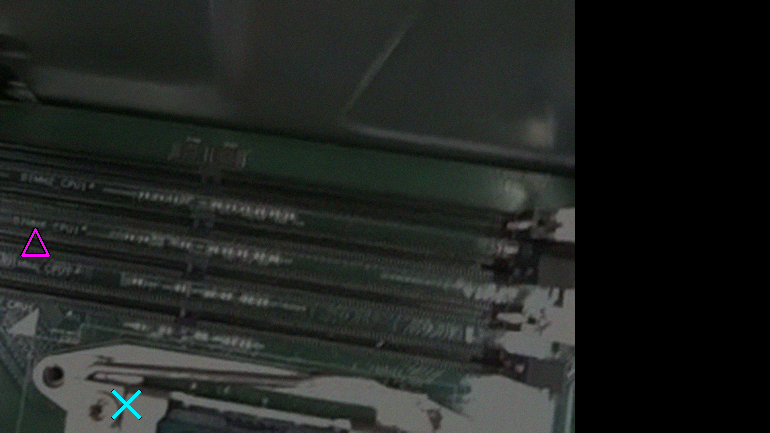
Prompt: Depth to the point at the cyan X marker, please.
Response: 169 mm

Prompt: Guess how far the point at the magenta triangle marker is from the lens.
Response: 175 mm

